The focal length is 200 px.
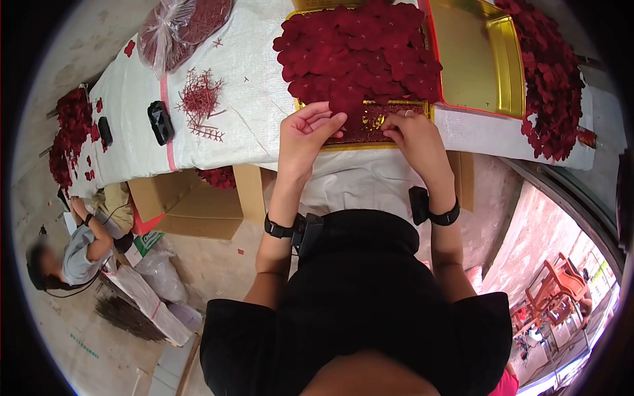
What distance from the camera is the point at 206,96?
0.33 m

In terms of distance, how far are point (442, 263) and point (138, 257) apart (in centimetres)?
164.6

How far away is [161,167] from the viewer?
1.325 feet

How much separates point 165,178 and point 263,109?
2.789 feet

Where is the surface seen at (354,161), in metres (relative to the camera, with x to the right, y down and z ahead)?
(0.061, -0.074, 0.379)

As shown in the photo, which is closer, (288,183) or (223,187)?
(288,183)

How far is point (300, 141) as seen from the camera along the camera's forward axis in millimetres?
252

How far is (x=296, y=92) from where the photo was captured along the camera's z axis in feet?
0.91

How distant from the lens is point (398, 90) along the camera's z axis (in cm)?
26.2

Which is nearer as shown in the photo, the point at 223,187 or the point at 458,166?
the point at 458,166

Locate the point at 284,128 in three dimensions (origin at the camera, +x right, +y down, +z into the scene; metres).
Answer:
(-0.051, -0.098, 0.260)

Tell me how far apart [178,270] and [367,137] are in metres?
1.92

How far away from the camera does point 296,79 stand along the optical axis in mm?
269

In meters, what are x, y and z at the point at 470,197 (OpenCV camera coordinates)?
(0.574, -0.014, 0.636)

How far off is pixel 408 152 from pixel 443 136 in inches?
5.58

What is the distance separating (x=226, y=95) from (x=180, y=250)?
1.68 m

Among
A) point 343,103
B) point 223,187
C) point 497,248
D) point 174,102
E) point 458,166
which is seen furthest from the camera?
point 497,248

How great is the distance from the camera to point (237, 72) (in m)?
0.31

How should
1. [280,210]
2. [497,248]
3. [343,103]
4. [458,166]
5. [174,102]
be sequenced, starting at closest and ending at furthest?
[343,103]
[280,210]
[174,102]
[458,166]
[497,248]

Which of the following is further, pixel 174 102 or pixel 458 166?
pixel 458 166

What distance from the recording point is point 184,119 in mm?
348

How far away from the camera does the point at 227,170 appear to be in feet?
3.04

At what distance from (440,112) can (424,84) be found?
0.10 m
